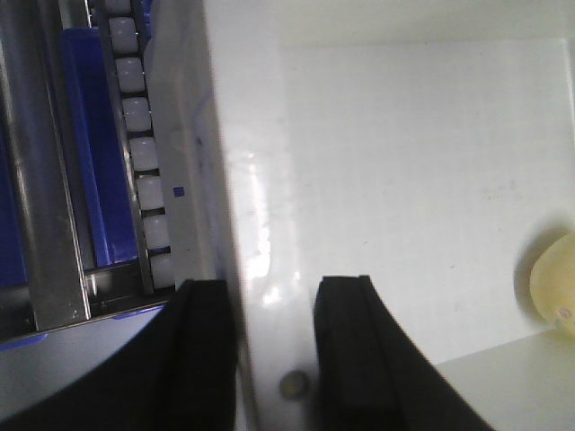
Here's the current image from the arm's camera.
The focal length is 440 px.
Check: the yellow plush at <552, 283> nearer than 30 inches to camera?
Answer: Yes
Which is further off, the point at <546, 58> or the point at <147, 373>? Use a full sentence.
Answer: In this photo, of the point at <546, 58> and the point at <147, 373>, the more distant one is the point at <546, 58>.
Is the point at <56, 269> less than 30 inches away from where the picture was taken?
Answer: Yes
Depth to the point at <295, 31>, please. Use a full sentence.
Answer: The point at <295, 31> appears at a camera distance of 10.5 inches.
